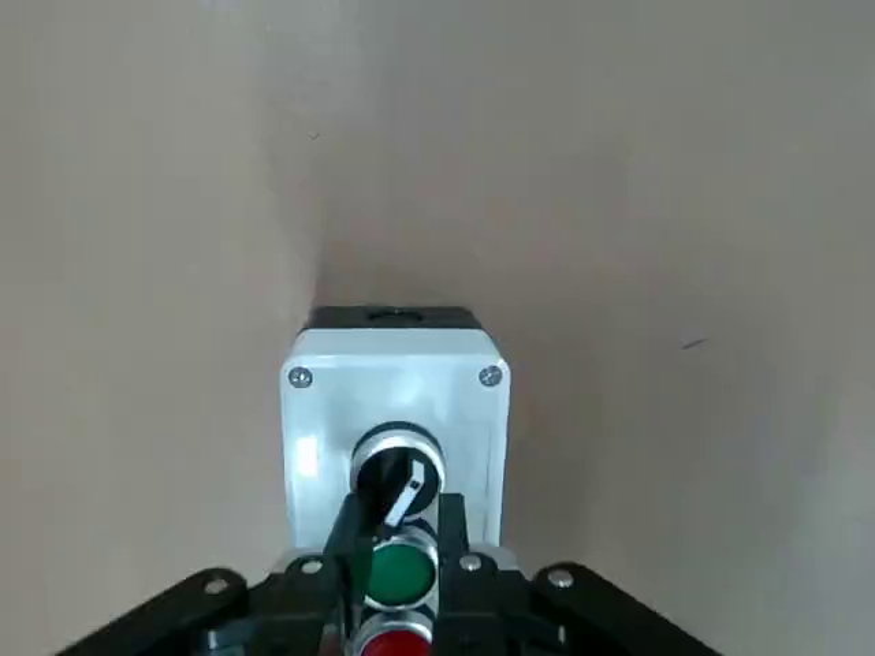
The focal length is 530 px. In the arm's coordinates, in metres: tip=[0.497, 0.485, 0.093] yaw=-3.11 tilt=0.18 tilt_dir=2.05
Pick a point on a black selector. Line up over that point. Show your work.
Black selector: at (399, 480)
Where the gripper would land: (410, 511)
Error right in the image ≈ -0.003 m
Error up in the image ≈ 0.012 m
Image right, in the arm's axes = (cos(yaw), sin(yaw)) = (cos(-3.11), sin(-3.11)) = (-1.000, -0.032)
Image up, in the arm's axes = (-sin(yaw), cos(yaw)) = (0.032, -1.000)
Move = error right × image right + error up × image up = -0.003 × (-1.000, -0.032) + 0.012 × (0.032, -1.000) = (0.003, -0.012) m
New position = tip + move = (0.497, 0.485) + (0.003, -0.012) = (0.500, 0.473) m
Length of the move = √(0.003² + (-0.012)²) = 0.012 m
Already lined up (within 0.02 m)? 0.012 < 0.02, so yes
